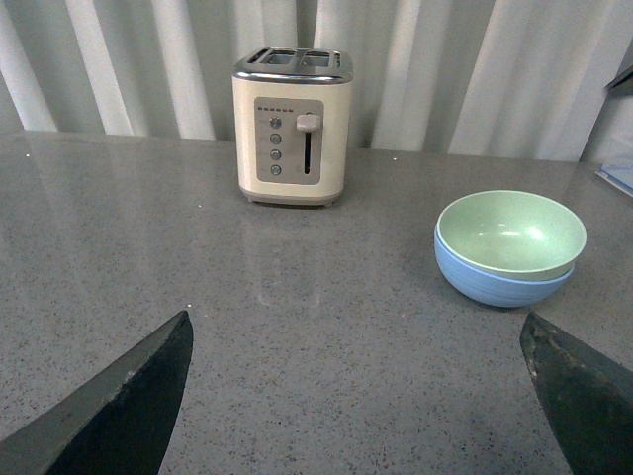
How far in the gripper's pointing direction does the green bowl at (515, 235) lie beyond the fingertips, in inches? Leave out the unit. 12.4
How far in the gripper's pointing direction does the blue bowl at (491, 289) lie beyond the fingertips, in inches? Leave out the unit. 8.6
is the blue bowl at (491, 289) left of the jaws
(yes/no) No
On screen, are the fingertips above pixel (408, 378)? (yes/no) Yes
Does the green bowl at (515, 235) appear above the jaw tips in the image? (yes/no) Yes
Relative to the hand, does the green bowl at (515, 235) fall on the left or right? right
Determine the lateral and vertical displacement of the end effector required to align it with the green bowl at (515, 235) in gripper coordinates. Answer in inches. right 8.6 and down 5.8
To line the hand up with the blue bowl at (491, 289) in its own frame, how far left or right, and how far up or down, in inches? right 6.1 and down 5.9
